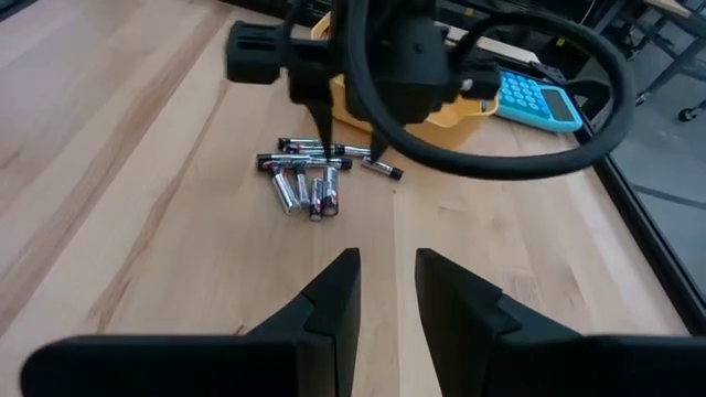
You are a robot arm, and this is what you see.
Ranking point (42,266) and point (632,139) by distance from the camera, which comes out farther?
Point (632,139).
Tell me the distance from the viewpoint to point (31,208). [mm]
Around 247 millimetres.
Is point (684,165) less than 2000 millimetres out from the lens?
No.
